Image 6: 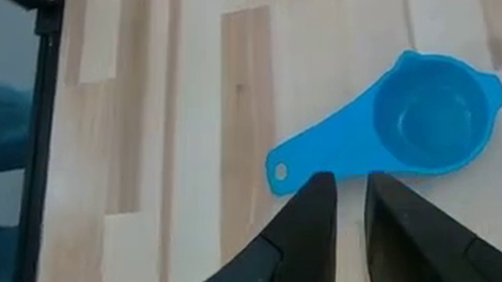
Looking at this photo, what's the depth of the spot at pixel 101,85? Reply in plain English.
Its depth is about 39.8 centimetres.
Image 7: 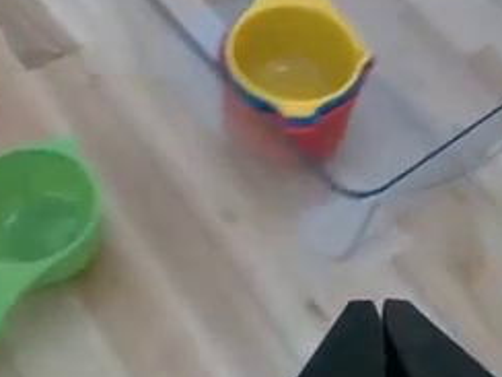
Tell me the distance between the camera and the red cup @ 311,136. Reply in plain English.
The camera is 38.1 centimetres from the red cup @ 311,136.
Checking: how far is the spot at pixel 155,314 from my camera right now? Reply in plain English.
Estimated at 36.4 centimetres.
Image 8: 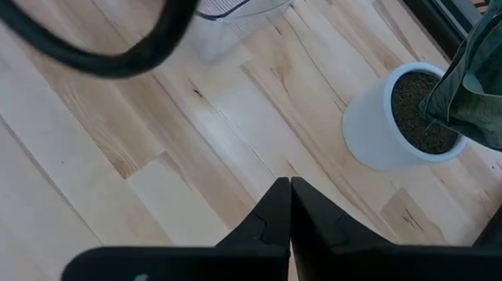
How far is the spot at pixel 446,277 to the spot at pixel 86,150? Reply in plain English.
It comes to 27.9 centimetres.
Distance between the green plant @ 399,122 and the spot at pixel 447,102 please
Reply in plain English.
It comes to 4.6 centimetres.
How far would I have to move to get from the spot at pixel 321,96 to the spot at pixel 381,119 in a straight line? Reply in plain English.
Roughly 8.4 centimetres.
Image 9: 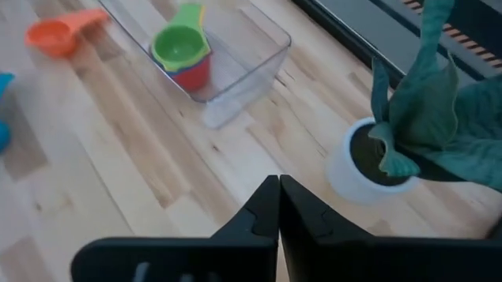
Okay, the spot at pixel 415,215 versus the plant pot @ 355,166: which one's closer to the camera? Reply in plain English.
The plant pot @ 355,166 is nearer the lens.
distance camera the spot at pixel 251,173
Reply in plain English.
Close to 35.9 centimetres.
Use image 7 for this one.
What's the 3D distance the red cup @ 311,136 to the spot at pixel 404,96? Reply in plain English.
About 10.6 centimetres.
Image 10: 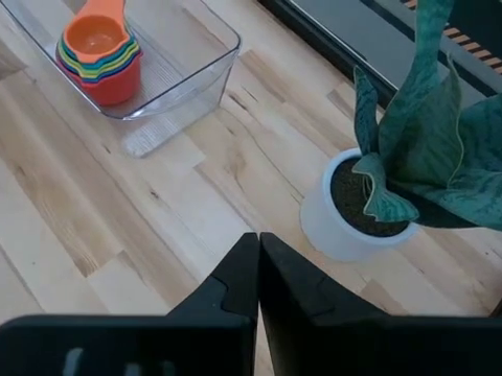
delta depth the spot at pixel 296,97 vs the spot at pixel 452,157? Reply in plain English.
Roughly 24.8 centimetres farther from the camera.
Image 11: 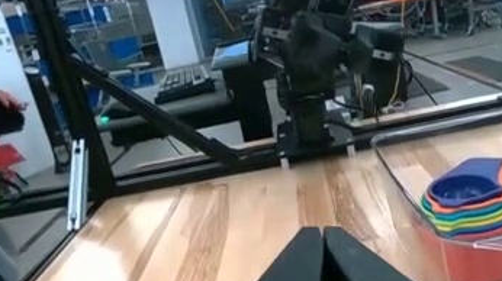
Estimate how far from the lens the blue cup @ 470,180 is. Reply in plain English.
It's 38.1 centimetres away.
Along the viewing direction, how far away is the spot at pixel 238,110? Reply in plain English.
Maybe 115.1 centimetres.
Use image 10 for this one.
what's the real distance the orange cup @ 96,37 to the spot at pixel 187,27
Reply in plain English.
That's roughly 15.6 centimetres.
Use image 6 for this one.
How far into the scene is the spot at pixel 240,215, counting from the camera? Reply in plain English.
33.2 centimetres from the camera.
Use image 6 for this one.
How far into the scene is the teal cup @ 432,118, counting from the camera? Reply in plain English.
The depth is 29.0 centimetres.
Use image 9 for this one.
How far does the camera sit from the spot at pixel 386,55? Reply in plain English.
I'd estimate 44.6 centimetres.
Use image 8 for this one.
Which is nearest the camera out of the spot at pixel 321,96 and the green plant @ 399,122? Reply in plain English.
Closer: the green plant @ 399,122
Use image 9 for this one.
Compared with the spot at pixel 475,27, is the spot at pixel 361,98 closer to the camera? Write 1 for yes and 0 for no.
1
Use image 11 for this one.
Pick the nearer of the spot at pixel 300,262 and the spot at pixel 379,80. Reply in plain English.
The spot at pixel 300,262 is nearer the lens.
